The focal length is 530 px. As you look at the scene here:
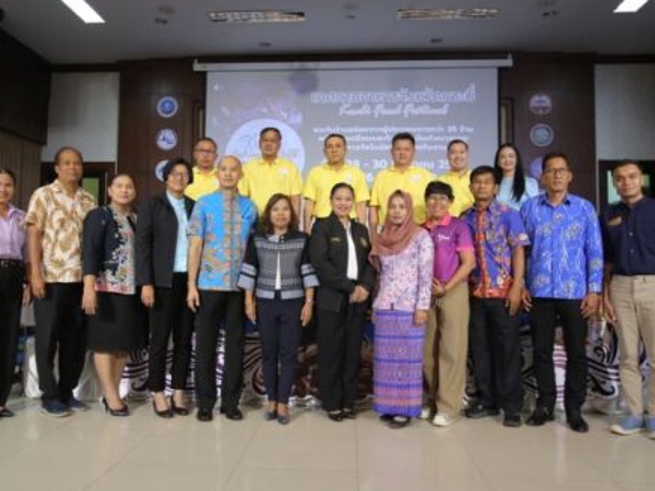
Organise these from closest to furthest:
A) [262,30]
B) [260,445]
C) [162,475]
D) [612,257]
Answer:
[162,475]
[260,445]
[612,257]
[262,30]

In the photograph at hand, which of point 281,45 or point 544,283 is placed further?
point 281,45

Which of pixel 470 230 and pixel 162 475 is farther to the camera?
pixel 470 230

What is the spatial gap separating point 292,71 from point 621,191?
5.24 m

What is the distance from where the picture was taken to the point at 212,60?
7.55 meters

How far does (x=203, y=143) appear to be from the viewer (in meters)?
3.97

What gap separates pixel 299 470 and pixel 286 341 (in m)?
0.92

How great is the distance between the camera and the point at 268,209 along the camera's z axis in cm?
323

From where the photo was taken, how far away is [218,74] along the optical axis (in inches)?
295

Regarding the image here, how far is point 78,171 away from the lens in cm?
330

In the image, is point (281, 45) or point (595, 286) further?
point (281, 45)

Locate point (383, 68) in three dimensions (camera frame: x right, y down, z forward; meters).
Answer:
(0.77, -2.43, 7.36)

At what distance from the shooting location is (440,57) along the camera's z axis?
7.42 m

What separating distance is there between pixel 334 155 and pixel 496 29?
4.00 m

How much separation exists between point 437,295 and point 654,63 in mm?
6581

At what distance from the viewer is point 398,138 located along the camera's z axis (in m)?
3.98

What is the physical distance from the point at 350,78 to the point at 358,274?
486 centimetres

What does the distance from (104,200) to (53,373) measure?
17.3 feet

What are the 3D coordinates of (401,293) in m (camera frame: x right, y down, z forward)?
(0.43, 0.28, 3.14)

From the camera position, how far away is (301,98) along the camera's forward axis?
742cm

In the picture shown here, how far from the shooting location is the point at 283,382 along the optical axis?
315 cm

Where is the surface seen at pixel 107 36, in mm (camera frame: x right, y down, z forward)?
(-2901, -2750, 6967)

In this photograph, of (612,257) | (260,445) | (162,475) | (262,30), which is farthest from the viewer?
(262,30)
